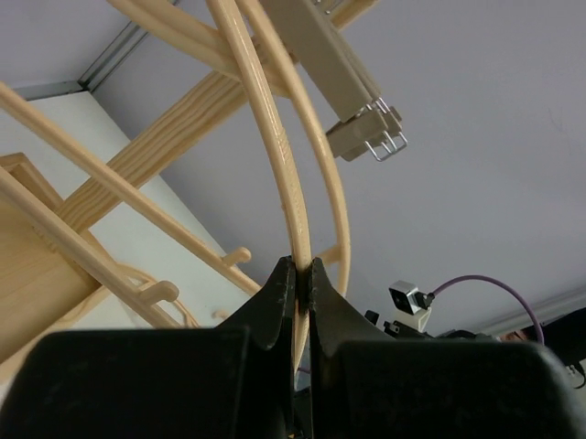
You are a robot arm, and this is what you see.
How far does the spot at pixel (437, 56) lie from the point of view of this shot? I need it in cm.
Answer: The depth is 66.4 centimetres.
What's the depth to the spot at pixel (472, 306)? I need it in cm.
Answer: About 91.2 centimetres from the camera.
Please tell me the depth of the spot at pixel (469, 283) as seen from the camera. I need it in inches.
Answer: It's about 34.8 inches away.
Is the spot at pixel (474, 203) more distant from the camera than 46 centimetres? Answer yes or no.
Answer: Yes
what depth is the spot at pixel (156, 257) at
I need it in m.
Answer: 0.687 metres from the camera.
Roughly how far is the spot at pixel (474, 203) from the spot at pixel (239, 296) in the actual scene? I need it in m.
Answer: About 0.568 metres.
